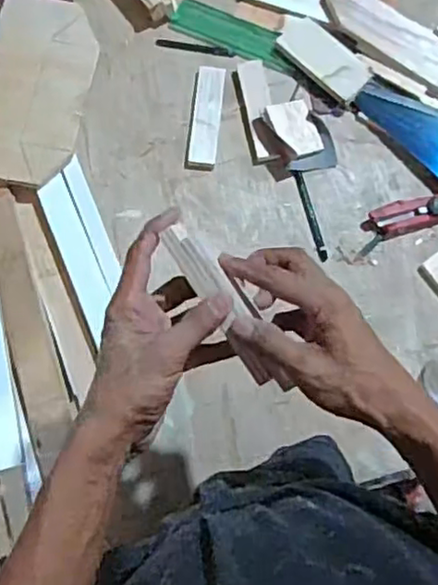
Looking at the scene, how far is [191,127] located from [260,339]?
404 millimetres

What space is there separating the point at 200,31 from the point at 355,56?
20.4 cm

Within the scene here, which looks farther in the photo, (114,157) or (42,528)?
(114,157)

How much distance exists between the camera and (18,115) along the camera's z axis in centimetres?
74.0

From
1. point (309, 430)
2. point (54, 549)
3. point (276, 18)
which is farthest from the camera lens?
point (276, 18)

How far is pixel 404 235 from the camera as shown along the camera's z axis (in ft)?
2.478

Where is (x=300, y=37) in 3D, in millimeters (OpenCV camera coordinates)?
(105, -330, 801)

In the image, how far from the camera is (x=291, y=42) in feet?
2.624

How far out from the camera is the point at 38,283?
2.357ft

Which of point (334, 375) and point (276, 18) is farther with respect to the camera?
point (276, 18)

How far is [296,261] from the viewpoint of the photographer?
483 mm

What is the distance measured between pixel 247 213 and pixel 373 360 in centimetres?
36.3

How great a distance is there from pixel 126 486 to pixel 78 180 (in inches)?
13.29

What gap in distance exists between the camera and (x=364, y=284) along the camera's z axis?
72.8 centimetres

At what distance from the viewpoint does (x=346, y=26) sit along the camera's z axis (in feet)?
2.619

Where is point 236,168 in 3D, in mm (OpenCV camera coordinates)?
(21, -153, 774)

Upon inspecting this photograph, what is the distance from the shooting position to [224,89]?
0.786 m

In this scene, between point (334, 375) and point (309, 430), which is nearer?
point (334, 375)

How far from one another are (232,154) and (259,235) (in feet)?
0.355

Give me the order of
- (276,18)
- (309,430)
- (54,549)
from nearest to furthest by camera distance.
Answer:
(54,549) < (309,430) < (276,18)

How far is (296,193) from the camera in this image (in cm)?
76.5

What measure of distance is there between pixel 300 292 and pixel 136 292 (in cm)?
11.6

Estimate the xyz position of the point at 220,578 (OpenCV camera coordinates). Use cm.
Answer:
(0.1, 14.5, 35.7)
